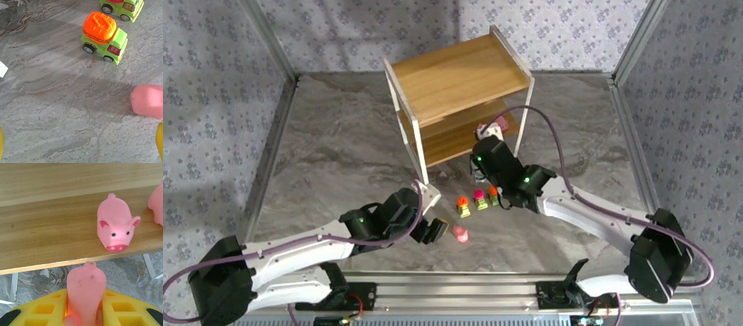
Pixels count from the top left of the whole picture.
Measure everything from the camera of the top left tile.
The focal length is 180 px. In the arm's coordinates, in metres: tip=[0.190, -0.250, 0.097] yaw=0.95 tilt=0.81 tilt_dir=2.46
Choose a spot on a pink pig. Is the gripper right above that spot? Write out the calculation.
Pink pig: pixel (155, 101)
Going straight down, the gripper lands at: (73, 133)
Error right in the picture ≈ 0.071 m
Error up in the picture ≈ 0.026 m
Picture right, in the arm's axes = (cos(yaw), sin(yaw)) = (cos(0.95), sin(0.95)) = (0.582, 0.813)
Picture up, in the arm's axes = (-sin(yaw), cos(yaw)) = (-0.813, 0.582)
Move = error right × picture right + error up × picture up = 0.071 × (0.582, 0.813) + 0.026 × (-0.813, 0.582) = (0.020, 0.073) m
Goal = tip + move = (0.190, -0.250) + (0.020, 0.073) = (0.210, -0.177) m
Length of the move = √(0.020² + 0.073²) = 0.076 m
Lined up (within 0.02 m)? 0.076 ≥ 0.02, so no
